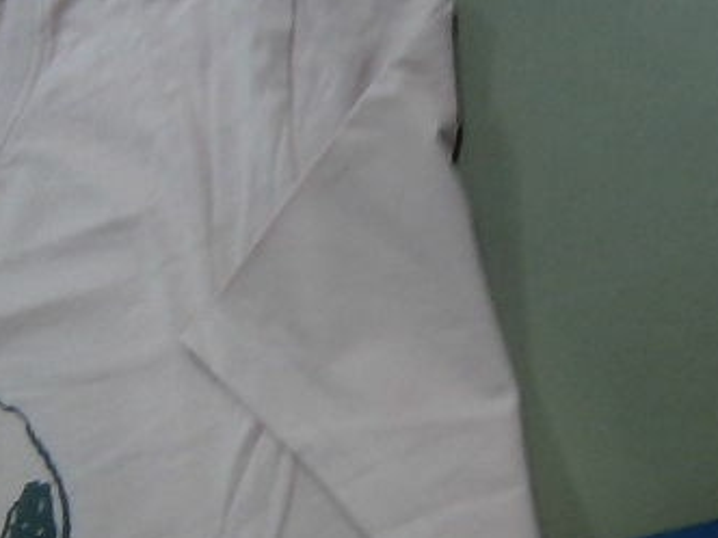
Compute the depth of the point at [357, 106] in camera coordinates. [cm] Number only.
35.1
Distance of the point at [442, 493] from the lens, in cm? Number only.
31.4
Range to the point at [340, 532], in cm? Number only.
33.3
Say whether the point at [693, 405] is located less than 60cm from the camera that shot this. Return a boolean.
true
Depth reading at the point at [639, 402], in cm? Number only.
30.0
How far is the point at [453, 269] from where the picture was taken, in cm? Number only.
32.7
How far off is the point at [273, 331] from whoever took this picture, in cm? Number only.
35.4
